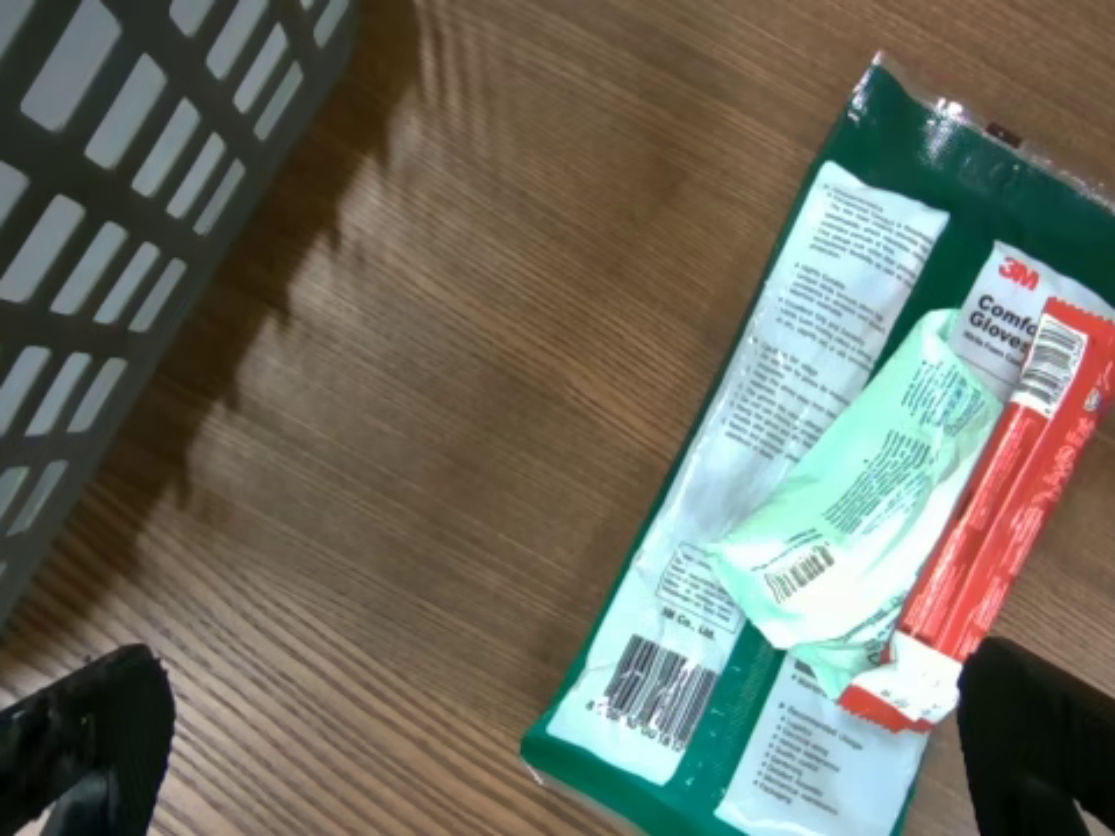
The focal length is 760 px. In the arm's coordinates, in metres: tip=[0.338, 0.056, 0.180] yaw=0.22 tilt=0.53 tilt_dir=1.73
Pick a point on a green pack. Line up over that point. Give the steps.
Green pack: at (691, 732)
Going straight down, the gripper lands at: (547, 546)
Gap right in the image ≈ 0.052 m
Gap up in the image ≈ -0.065 m
Image right, in the arm's axes = (cos(yaw), sin(yaw)) = (cos(0.22), sin(0.22)) = (0.976, 0.218)
Image up, in the arm's axes = (-sin(yaw), cos(yaw)) = (-0.218, 0.976)
Move = gap right * image right + gap up * image up = 0.052 * (0.976, 0.218) + (-0.065) * (-0.218, 0.976) = (0.065, -0.052) m
Target = tip + move = (0.338, 0.056) + (0.065, -0.052) = (0.403, 0.004) m
Length of the move = sqrt(0.065^2 + (-0.052)^2) = 0.083 m
Already lined up (within 0.02 m)? 0.083 >= 0.02, so no
